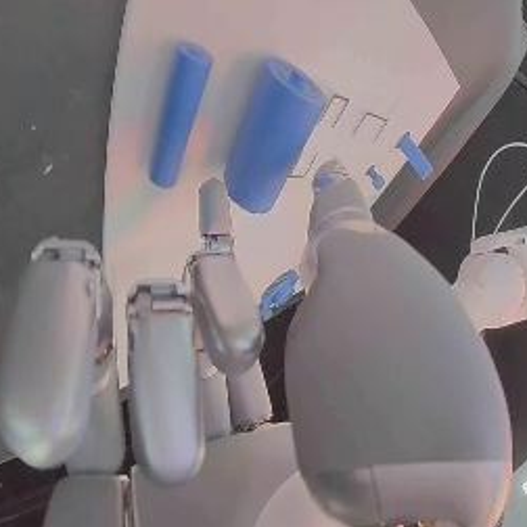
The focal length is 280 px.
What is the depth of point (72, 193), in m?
0.109
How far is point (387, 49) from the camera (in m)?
0.166
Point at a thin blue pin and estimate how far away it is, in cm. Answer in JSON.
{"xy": [178, 113], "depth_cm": 9.8}
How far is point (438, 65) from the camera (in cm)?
22.7
